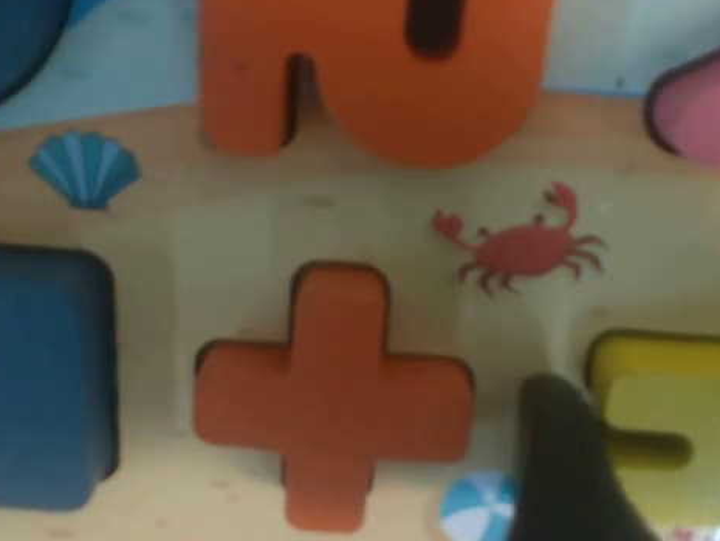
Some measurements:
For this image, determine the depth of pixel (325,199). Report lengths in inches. about 4 inches
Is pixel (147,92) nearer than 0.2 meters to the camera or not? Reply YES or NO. YES
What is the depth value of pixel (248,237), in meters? about 0.11 meters
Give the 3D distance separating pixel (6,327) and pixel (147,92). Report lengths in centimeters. about 3 centimeters
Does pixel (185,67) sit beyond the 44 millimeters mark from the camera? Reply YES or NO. YES
